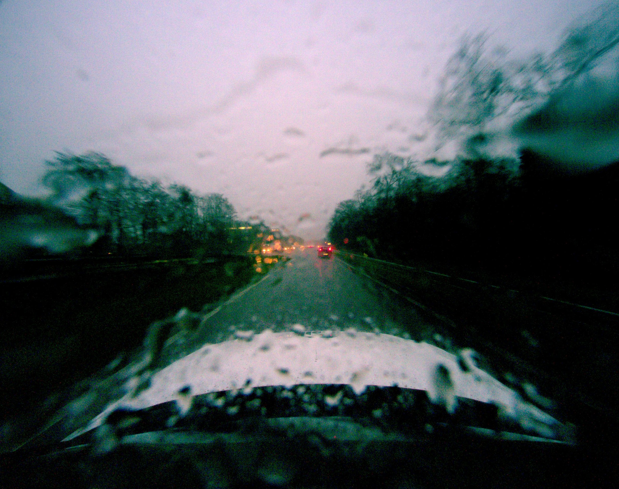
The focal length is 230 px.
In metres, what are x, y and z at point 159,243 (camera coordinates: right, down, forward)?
(-8.06, 0.02, 12.14)

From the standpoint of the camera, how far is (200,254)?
1567 centimetres

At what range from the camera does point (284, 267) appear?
16.5m

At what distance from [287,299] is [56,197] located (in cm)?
6029

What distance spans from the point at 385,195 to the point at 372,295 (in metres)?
33.6

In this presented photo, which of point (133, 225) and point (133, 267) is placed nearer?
point (133, 267)

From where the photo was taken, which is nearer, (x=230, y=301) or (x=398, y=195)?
(x=230, y=301)

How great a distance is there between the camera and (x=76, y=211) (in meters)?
40.8

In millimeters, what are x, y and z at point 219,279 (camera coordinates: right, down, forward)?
(-4473, 1681, 10950)

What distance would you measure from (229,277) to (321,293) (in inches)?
241

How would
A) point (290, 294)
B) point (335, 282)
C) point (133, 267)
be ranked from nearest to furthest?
point (290, 294), point (335, 282), point (133, 267)

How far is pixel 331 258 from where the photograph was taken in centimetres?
2718

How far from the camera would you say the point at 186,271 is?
12.7m

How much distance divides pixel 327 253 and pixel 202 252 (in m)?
14.7

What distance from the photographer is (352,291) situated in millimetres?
7511

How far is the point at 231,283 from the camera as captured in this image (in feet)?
32.1

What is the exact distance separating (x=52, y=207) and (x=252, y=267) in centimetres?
5161

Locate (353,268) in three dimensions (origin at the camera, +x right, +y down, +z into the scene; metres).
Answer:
(2.61, 1.62, 15.36)

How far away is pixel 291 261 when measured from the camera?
23496 mm

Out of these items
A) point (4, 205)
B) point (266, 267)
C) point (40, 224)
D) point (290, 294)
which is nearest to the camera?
point (290, 294)

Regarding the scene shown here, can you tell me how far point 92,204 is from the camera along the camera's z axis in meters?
39.3

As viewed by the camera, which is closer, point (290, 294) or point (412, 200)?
point (290, 294)

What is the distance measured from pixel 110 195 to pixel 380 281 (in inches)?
1845
